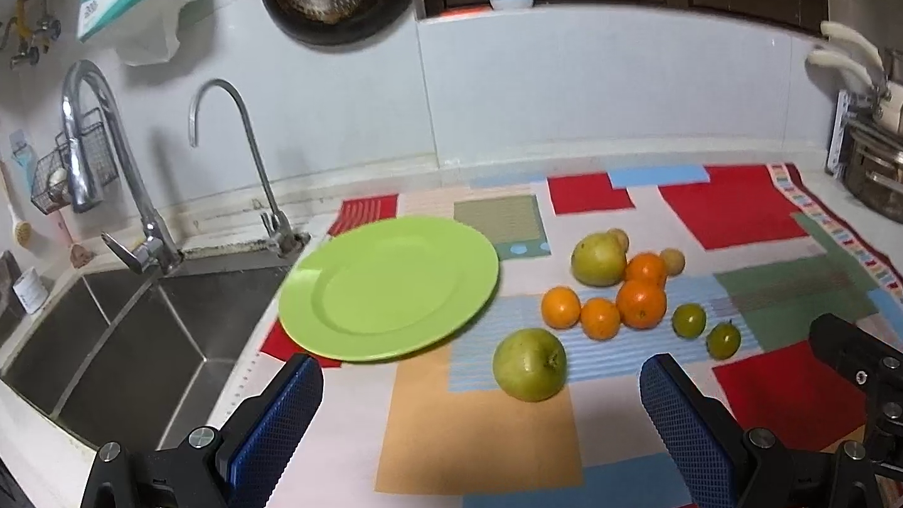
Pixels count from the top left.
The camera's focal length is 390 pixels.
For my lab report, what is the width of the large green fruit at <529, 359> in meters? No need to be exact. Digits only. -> 0.05
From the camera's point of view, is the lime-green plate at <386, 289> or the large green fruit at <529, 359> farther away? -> lime-green plate
